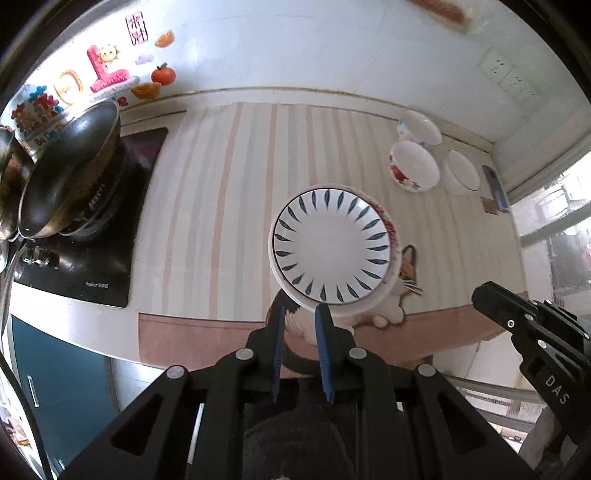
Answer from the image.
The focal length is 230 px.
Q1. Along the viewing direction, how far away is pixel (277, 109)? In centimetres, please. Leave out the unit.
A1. 46.0

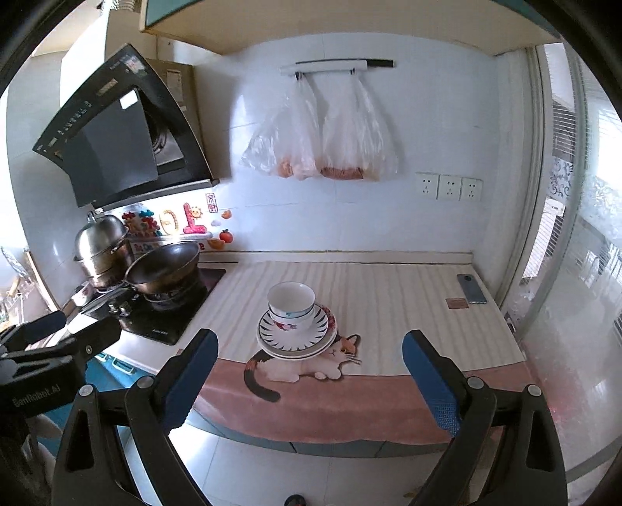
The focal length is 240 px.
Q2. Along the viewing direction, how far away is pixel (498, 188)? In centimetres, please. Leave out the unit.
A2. 61.0

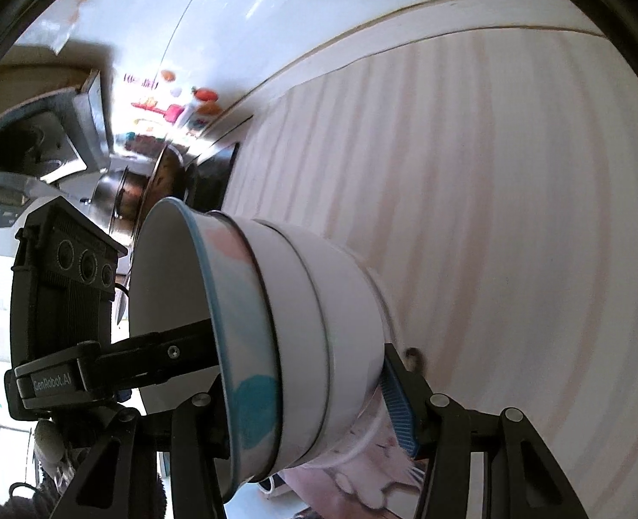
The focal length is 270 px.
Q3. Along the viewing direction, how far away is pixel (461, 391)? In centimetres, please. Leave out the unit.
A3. 14.7

